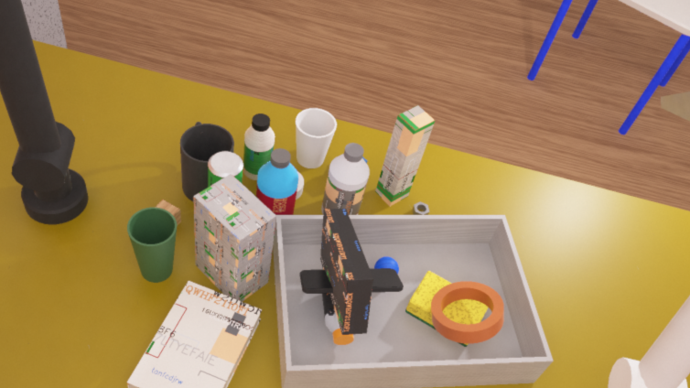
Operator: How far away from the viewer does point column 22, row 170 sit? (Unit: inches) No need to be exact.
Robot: 39 inches.
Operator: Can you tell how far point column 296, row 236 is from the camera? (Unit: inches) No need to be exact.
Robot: 43 inches.
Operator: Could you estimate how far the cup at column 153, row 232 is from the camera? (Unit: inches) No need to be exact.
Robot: 40 inches.
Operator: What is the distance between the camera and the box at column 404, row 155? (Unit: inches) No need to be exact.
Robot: 44 inches.
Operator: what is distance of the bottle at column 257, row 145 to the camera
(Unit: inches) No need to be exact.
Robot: 45 inches.
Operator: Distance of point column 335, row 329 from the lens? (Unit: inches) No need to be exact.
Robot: 39 inches.
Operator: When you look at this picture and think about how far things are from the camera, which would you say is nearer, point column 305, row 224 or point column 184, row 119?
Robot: Point column 305, row 224.
